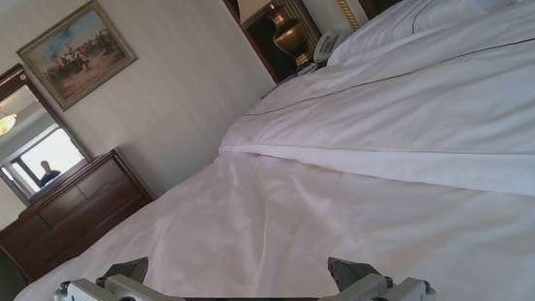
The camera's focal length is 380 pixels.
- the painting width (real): 0.78 metres
